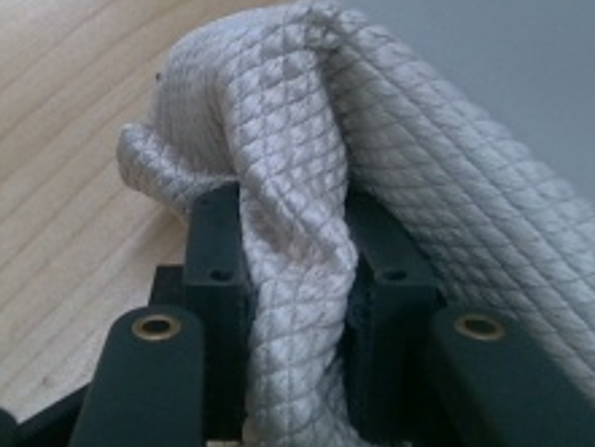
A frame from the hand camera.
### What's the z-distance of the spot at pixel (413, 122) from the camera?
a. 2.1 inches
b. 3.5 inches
b

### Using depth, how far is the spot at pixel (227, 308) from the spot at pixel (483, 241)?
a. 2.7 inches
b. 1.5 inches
b

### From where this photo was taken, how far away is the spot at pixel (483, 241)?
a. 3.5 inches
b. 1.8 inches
a

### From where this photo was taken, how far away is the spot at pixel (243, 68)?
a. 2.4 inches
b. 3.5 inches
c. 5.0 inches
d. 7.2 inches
b

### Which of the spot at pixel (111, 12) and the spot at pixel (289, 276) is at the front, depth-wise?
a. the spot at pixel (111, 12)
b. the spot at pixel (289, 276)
b

